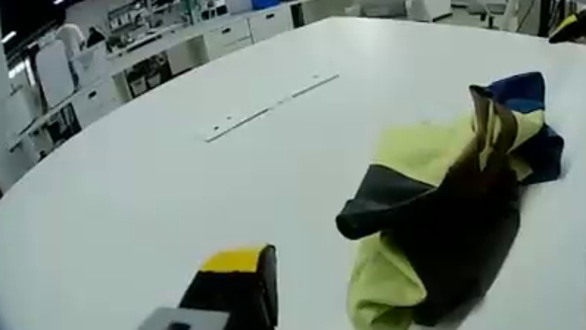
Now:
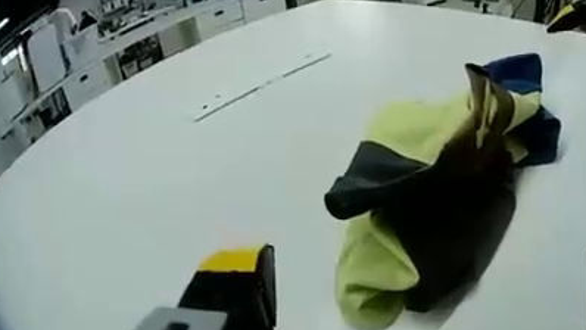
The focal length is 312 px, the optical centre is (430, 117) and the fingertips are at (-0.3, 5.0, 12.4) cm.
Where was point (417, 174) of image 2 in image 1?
[425, 196]
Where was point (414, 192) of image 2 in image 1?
[422, 213]
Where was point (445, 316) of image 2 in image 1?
[452, 329]
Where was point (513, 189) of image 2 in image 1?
[517, 207]
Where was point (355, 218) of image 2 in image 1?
[365, 238]
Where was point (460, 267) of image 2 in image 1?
[465, 283]
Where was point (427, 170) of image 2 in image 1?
[434, 191]
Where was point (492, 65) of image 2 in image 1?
[495, 85]
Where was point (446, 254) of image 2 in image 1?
[453, 271]
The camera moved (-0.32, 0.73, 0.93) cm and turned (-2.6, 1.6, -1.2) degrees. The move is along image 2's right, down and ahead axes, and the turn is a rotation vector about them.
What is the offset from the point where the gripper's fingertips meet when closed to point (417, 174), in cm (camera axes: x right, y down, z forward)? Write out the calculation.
Match in image 1: (425, 196)
Lens distortion: small
With the camera's turn undone = (425, 196) rotated by (2.6, -1.6, 1.2) degrees = (415, 181)
Parallax in y = 181 - 174 = 7 px, too small to triangulate
Estimated depth ~ 20.0 cm
Right of the camera = (x - centre x) * depth / focal length = (417 - 430) * 20.0 / 312 = -0.8 cm
Down from the camera = (y - centre y) * depth / focal length = (174 - 117) * 20.0 / 312 = 3.7 cm
From the fingertips = (right, down, depth) - fingertips = (-0.8, 3.7, 20.0) - (-0.3, 5.0, 12.4) = (-0.5, -1.3, 7.6) cm
If I closed now, would that point be between the fingertips? no
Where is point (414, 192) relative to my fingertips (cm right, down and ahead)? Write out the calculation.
Match in image 1: (422, 213)
Lens distortion: small
With the camera's turn undone = (422, 213) rotated by (2.6, -1.6, 1.2) degrees = (412, 198)
Parallax in y = 198 - 192 = 6 px, too small to triangulate
Estimated depth ~ 20.5 cm
Right of the camera = (x - centre x) * depth / focal length = (414 - 430) * 20.5 / 312 = -1.1 cm
Down from the camera = (y - centre y) * depth / focal length = (192 - 117) * 20.5 / 312 = 4.9 cm
From the fingertips = (right, down, depth) - fingertips = (-1.1, 4.9, 20.5) - (-0.3, 5.0, 12.4) = (-0.8, -0.1, 8.1) cm
If I closed now, would that point be between the fingertips? no
